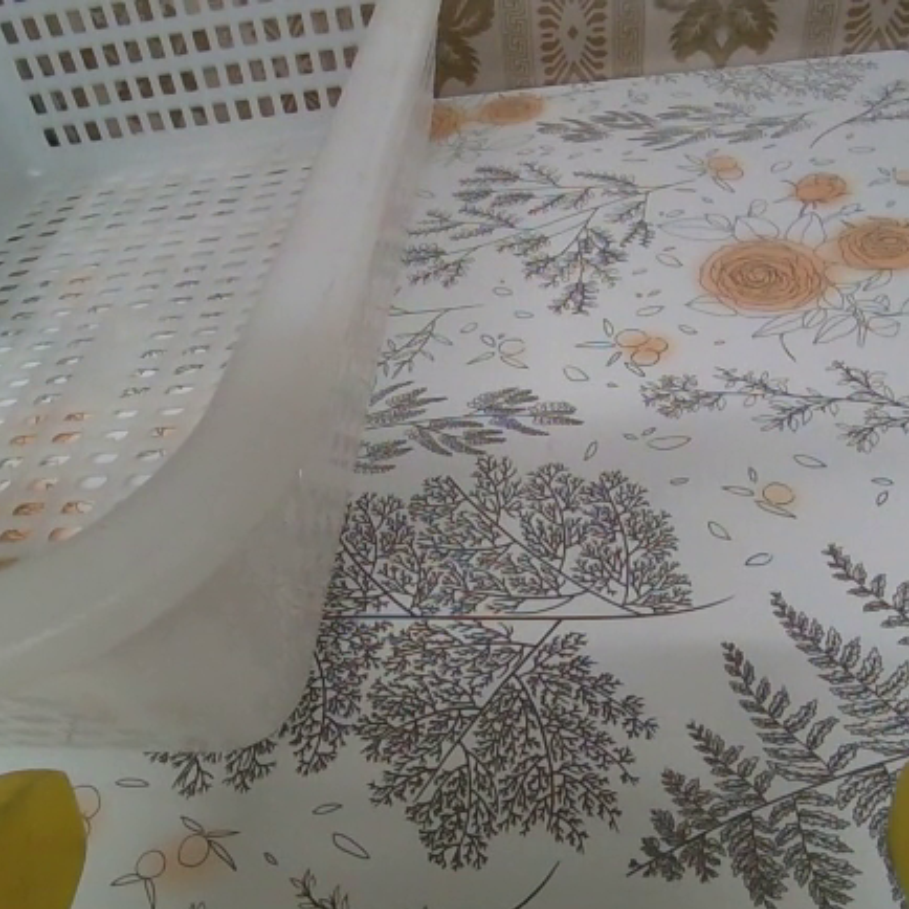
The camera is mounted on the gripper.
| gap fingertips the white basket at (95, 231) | 32.2 centimetres |
